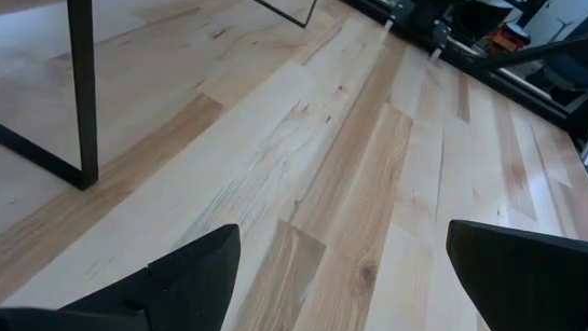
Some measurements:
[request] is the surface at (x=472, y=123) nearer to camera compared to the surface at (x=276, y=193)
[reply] no
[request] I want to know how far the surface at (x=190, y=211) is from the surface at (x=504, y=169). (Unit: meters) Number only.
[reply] 0.411
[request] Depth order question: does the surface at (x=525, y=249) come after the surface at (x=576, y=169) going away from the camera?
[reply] no
